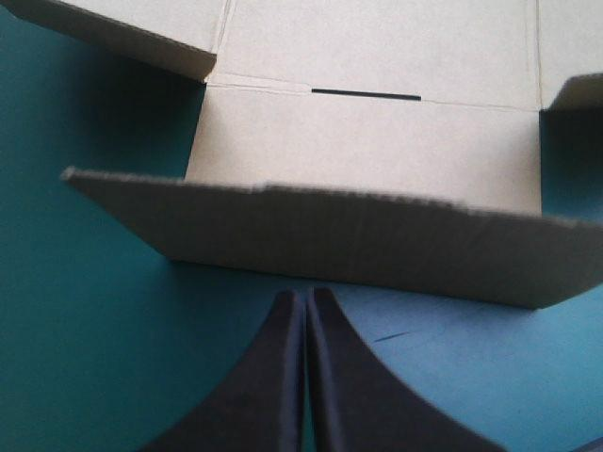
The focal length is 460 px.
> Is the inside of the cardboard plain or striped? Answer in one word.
Plain
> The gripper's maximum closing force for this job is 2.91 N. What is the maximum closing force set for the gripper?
2.91 N
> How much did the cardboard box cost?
The photo can't show what the cardboard box cost.
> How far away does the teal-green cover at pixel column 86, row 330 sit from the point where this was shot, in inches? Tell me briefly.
Estimated at 8.7 inches.
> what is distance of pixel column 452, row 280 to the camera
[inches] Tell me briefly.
7.4 inches.
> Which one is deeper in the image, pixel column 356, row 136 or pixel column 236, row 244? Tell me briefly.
Probably pixel column 356, row 136.
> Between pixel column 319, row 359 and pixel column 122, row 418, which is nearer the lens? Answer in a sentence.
Pixel column 319, row 359 is the nearer one.
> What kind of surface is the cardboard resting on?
A dark teal, flat surface
